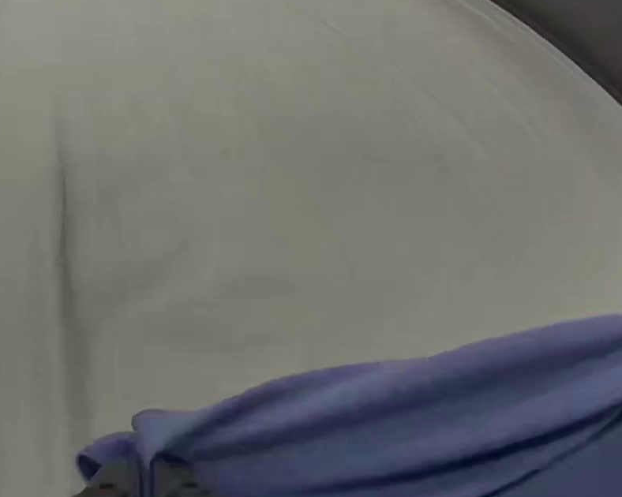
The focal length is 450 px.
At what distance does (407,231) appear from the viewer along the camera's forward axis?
0.362 meters

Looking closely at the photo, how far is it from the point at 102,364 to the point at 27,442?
0.205 feet

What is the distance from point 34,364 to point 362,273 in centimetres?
22.5

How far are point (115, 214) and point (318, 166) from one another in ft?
0.578

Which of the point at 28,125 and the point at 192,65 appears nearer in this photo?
the point at 28,125

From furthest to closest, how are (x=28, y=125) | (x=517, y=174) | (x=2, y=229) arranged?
(x=517, y=174), (x=28, y=125), (x=2, y=229)

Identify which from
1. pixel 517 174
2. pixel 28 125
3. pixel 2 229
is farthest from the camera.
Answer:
pixel 517 174

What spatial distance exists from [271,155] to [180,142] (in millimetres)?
80

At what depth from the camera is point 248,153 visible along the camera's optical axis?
14.94 inches

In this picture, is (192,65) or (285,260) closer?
(285,260)

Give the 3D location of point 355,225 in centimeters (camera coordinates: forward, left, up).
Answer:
(35.2, -3.5, 1.8)

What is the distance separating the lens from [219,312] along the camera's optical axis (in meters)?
0.273

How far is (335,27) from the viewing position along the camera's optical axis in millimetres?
619

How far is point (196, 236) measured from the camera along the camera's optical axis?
0.307 m

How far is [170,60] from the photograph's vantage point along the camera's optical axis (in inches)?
18.40

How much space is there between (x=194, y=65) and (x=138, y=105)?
0.106 m

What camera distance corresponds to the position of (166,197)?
0.325 m

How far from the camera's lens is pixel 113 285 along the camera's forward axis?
26.5cm

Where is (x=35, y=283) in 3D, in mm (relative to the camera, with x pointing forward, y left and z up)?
(249, 176, -22)

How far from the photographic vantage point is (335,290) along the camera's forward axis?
30.7cm

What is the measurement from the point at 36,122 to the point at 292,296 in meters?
0.290

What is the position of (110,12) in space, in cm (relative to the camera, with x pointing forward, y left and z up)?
(55.0, 26.2, 35.2)

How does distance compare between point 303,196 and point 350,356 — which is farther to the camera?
point 303,196
